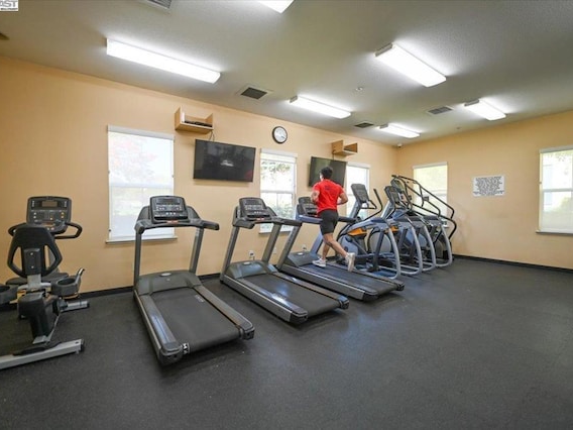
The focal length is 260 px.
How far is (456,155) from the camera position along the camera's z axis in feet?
22.6

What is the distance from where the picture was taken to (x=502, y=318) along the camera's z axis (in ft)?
10.5

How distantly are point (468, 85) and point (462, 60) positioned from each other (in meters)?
0.89

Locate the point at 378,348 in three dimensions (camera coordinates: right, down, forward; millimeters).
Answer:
(848, 1239, 2478)

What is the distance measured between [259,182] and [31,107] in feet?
11.4

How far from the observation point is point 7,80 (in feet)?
10.1

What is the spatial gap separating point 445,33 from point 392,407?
11.4ft

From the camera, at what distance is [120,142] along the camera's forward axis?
3.84 m

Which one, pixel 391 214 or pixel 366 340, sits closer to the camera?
pixel 366 340

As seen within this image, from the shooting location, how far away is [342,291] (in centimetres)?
390

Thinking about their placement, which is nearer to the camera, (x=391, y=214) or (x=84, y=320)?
(x=84, y=320)

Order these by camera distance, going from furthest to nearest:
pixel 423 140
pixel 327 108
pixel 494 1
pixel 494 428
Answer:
pixel 423 140
pixel 327 108
pixel 494 1
pixel 494 428

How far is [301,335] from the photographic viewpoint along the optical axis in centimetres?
269

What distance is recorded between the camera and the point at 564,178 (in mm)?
5431

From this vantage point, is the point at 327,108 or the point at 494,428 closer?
the point at 494,428

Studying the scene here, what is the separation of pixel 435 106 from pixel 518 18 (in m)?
2.32

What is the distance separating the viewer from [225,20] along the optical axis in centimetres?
258

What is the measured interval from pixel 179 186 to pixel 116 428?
3.42 meters

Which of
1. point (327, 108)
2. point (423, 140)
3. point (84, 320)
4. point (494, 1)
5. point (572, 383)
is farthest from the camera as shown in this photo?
point (423, 140)

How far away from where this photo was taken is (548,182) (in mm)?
5617

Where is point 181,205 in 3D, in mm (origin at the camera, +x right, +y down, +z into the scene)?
(-1444, -130, 3532)

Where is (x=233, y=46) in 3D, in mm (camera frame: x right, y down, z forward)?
(-617, -1932, 3009)

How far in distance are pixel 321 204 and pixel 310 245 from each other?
6.08 ft
